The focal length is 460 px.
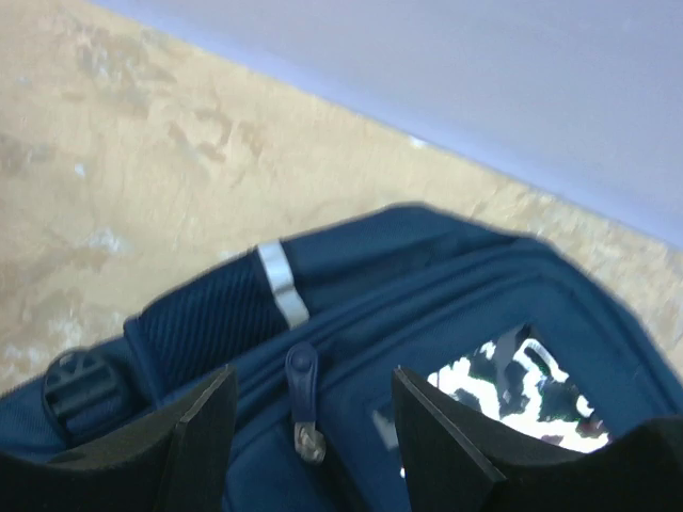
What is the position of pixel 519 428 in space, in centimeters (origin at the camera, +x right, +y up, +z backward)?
(7.2, -7.0, -19.0)

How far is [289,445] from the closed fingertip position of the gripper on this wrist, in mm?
55

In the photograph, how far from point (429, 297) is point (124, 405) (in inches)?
5.42

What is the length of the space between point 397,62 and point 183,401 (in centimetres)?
23.3

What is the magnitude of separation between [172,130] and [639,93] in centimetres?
25.4

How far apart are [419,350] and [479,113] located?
0.541ft

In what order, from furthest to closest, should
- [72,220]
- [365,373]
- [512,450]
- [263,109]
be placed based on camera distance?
[263,109], [72,220], [365,373], [512,450]

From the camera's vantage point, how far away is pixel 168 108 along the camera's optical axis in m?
0.279

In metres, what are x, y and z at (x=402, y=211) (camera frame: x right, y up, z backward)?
(0.030, 0.022, -0.234)

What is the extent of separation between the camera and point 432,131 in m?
0.302

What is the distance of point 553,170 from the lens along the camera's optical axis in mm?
303

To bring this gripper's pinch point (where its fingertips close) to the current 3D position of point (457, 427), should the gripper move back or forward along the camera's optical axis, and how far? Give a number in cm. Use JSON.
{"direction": "back", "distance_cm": 5.6}

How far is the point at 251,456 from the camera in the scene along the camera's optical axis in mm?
180

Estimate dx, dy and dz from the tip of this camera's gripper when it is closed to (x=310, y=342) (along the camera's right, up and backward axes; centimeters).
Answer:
(-0.5, 0.1, -5.0)

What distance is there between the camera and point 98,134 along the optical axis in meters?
0.266

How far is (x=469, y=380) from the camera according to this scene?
190 mm

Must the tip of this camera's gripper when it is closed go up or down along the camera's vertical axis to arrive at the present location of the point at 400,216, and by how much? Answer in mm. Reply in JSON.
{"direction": "up", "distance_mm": 58}

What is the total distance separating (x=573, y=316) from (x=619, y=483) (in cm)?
17.1

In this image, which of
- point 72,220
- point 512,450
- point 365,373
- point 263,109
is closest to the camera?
point 512,450

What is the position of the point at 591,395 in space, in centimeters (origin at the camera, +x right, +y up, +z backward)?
(10.2, -5.7, -19.2)

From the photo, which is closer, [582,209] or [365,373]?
[365,373]

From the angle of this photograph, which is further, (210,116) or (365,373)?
(210,116)

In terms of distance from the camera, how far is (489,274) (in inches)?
8.15

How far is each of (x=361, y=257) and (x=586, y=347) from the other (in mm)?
103

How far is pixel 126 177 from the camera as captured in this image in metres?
0.260

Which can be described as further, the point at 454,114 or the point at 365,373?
the point at 454,114

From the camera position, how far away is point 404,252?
0.735ft
